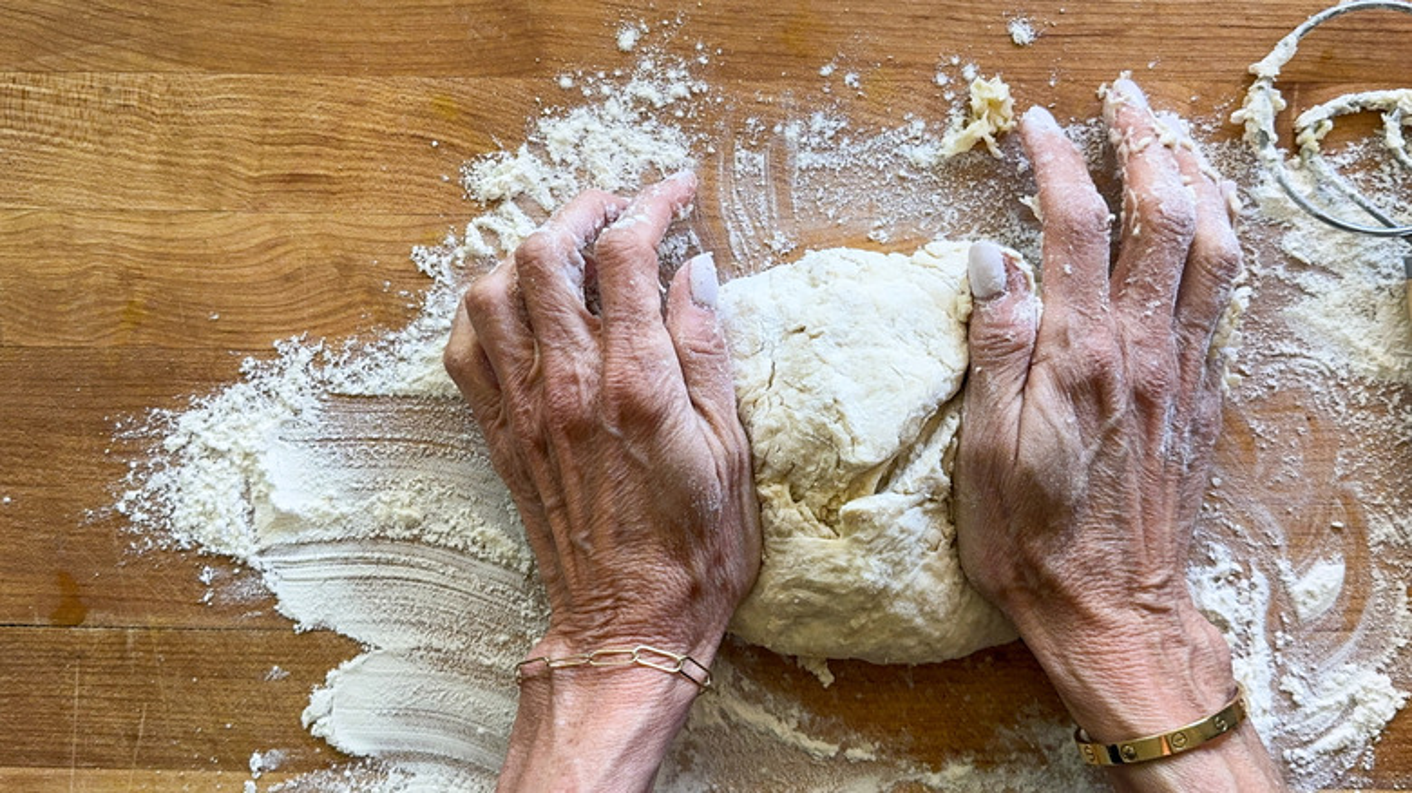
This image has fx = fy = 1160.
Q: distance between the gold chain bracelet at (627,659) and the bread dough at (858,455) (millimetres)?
105 mm or so.
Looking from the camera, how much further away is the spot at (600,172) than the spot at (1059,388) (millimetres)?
64 mm, approximately.
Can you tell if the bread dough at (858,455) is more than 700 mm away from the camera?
No
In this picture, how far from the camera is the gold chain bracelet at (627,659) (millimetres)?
About 395 mm from the camera.
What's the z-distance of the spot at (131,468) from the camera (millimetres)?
451 mm, roughly.
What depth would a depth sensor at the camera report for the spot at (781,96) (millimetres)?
451 mm or so.
